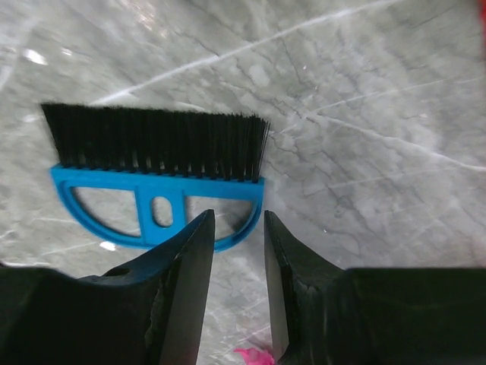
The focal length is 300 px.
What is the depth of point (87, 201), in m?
0.165
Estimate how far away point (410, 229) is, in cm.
15.9
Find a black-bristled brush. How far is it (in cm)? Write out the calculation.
Location: (175, 156)
Endpoints: (51, 172), (262, 186)
Span in the image = sqrt((262 - 51)^2 + (186 - 172)^2) = 211 px
Physical span ≈ 10.8 cm
Distance from the camera = focal length * physical span / span in the image = 300 * 10.8 / 211 = 15.4 cm
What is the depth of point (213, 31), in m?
0.119
